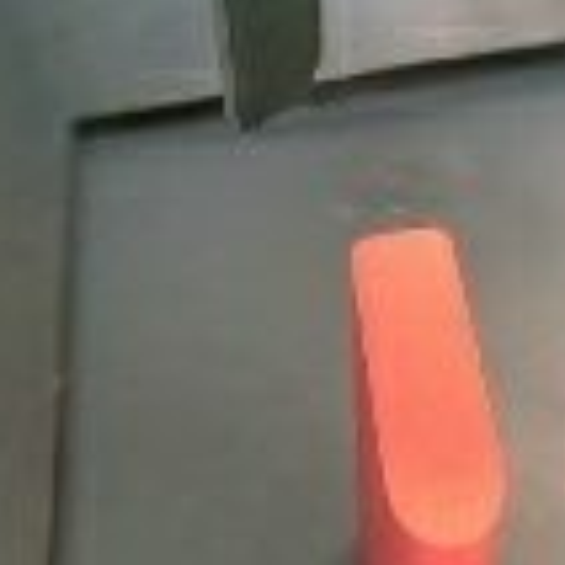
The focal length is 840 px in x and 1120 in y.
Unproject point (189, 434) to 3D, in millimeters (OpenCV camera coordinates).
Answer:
(-32, 40, 296)

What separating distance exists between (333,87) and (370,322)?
0.207m

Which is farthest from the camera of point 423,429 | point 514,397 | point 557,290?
point 557,290

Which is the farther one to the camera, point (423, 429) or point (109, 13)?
point (109, 13)

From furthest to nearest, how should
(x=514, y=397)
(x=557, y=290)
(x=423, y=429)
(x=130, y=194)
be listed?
(x=130, y=194), (x=557, y=290), (x=514, y=397), (x=423, y=429)

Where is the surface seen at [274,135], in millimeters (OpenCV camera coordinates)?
(-3, -46, 370)

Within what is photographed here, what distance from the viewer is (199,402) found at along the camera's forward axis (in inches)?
11.92

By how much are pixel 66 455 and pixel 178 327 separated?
2.13 inches

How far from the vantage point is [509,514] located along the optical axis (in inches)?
10.51

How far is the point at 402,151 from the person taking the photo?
359 millimetres

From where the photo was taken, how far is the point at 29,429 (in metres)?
0.285

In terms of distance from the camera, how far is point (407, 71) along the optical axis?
0.379m

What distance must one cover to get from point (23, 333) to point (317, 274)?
108 mm

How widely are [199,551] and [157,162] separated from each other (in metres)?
0.143

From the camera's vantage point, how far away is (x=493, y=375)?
29.6cm

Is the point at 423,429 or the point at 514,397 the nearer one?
the point at 423,429

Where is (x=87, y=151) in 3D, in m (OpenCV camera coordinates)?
(-0.082, -0.041, 0.375)

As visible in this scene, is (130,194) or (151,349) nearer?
(151,349)

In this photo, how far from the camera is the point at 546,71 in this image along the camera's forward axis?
14.89 inches

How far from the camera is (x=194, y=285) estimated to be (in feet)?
1.087

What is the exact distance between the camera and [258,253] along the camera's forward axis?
1.104ft

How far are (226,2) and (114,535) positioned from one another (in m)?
0.161

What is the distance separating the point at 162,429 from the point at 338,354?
66mm
